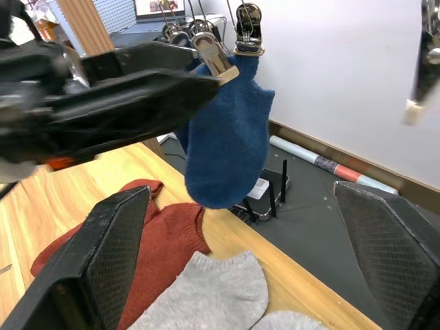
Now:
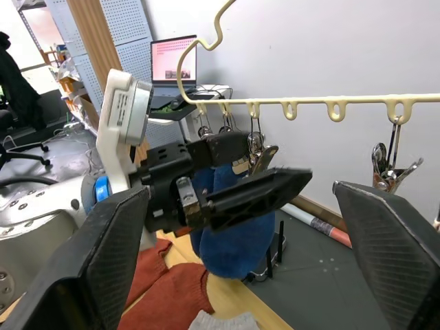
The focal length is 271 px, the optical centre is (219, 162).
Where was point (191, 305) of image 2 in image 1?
[185, 246]
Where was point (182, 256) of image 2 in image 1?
[174, 196]
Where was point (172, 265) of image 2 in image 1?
[163, 206]
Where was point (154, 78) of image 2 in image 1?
[138, 13]
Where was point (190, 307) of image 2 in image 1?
[184, 249]
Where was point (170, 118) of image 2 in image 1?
hidden
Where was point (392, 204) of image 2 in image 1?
on the gripper
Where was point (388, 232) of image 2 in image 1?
on the gripper
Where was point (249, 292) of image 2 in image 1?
[250, 229]
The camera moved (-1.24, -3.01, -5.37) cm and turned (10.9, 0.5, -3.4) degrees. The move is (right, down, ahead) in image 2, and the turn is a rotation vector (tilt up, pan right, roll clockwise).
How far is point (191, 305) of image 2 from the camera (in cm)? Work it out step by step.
Match in image 1: (185, 246)
Lens distortion: small
Without the rotation = (185, 246) rotated by (-10.9, -0.5, 3.4) degrees = (173, 304)
Disparity in x = 173 − 191 = -18 px
Pixels from centre = 173 − 219 = -46 px
Depth = (focal length × move right − pixels from centre × move ahead) / disparity = (271 × (-1.24) − (-46) × (-5.37)) / (-18) = (-336.04 − 247.02) / (-18) = -583.06 / (-18) = 32.4 cm
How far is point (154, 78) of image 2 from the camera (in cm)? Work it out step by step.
Match in image 1: (138, 13)
Lens distortion: small
Without the rotation = (138, 13) rotated by (-10.9, -0.5, 3.4) degrees = (149, 70)
Disparity in y = 70 − 78 = -8 px, too small to triangulate
Depth ≈ 140.8 cm
